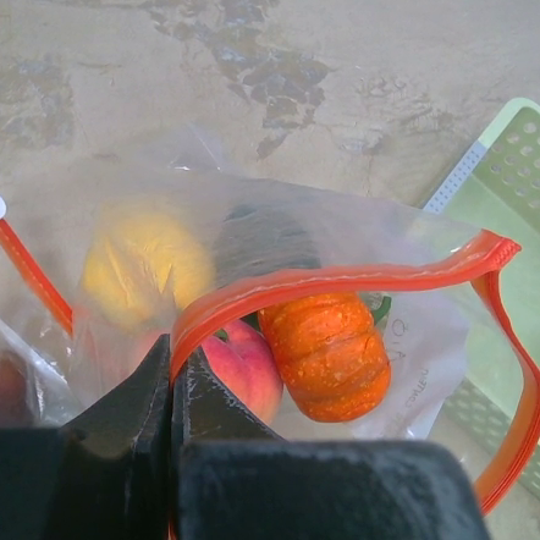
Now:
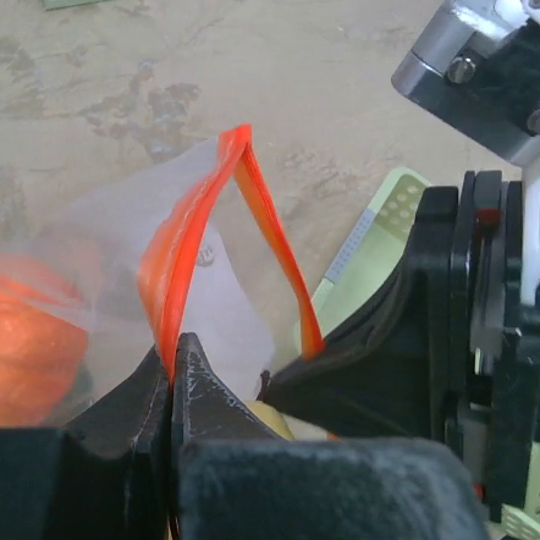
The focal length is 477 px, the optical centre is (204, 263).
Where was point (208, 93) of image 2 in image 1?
[290, 0]
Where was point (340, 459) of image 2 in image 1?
on the gripper
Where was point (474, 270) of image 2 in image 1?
moved
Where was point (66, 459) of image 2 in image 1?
on the gripper
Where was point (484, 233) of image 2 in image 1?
moved
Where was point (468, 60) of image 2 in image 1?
moved
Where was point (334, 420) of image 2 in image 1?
moved
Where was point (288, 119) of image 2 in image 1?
[380, 40]
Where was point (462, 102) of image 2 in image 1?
moved
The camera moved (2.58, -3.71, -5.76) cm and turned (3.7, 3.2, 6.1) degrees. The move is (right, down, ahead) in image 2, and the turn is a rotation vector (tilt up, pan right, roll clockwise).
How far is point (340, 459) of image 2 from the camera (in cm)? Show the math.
Match in image 1: it moves with the camera, so can't triangulate
Estimated depth ~ 3.2 cm
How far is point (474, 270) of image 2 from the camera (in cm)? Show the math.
Match in image 1: it moved, so can't triangulate
Estimated depth ~ 12.5 cm
